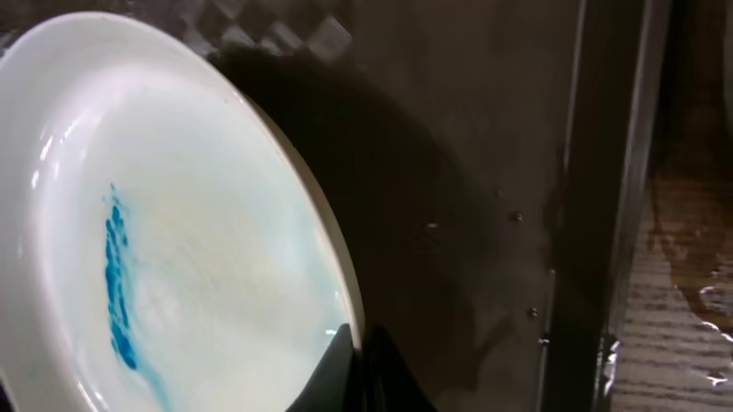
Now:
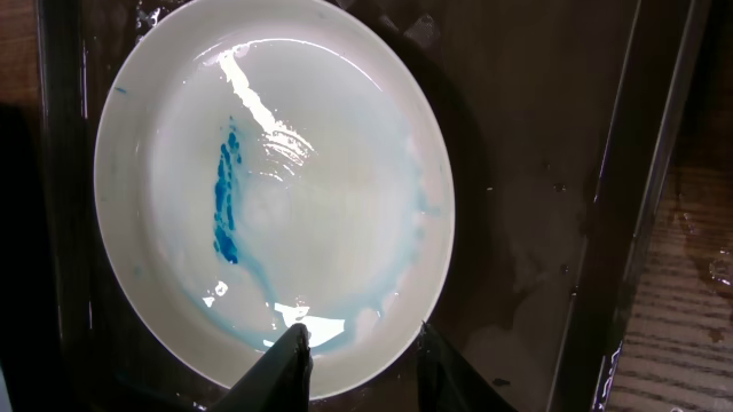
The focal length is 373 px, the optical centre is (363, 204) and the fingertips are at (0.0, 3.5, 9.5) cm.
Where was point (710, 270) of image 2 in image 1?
[703, 301]
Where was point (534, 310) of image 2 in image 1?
[501, 364]
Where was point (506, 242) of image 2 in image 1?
[461, 290]
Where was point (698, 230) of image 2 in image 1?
[683, 254]
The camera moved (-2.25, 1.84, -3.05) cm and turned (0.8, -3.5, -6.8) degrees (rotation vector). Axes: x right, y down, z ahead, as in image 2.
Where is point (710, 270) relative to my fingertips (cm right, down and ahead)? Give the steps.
Match in image 1: (703, 301)
Lens distortion: small
With the camera's turn undone = (703, 301) rotated by (-0.8, 3.5, 6.8) degrees = (733, 356)
Shift in y = 356 - 270 = 86 px
Pixels from centre = 356 - 204 = 152 px
Depth = (focal length · move down - pixels from centre · move ahead) / shift = (373 · 1.84 - 152 · (-3.05)) / 86 = (686.32 - (-463.6)) / 86 = 1149.92 / 86 = 13.4 cm
Right of the camera = (x - centre x) · depth / focal length = (710 - 363) · 13.4 / 373 = 12.5 cm
Down from the camera = (y - centre y) · depth / focal length = (270 - 204) · 13.4 / 373 = 2.4 cm
Offset = (right, down, depth) - fingertips = (12.5, 2.4, 13.4) - (0.0, 3.5, 9.5) = (12.5, -1.1, 3.9) cm
Would the fingertips close on that exact spot? no
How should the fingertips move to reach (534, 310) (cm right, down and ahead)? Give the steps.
Match in image 1: (501, 364)
Lens distortion: small
With the camera's turn undone = (501, 364) rotated by (-0.8, 3.5, 6.8) degrees = (507, 391)
Shift in y = 391 - 310 = 81 px
Pixels from centre = 391 - 204 = 187 px
Depth = (focal length · move down - pixels from centre · move ahead) / shift = (373 · 1.84 - 187 · (-3.05)) / 81 = (686.32 - (-570.35)) / 81 = 1256.67 / 81 = 15.5 cm
Right of the camera = (x - centre x) · depth / focal length = (534 - 363) · 15.5 / 373 = 7.1 cm
Down from the camera = (y - centre y) · depth / focal length = (310 - 204) · 15.5 / 373 = 4.4 cm
Offset = (right, down, depth) - fingertips = (7.1, 4.4, 15.5) - (0.0, 3.5, 9.5) = (7.1, 0.9, 6.0) cm
Would the fingertips close on that exact spot? no
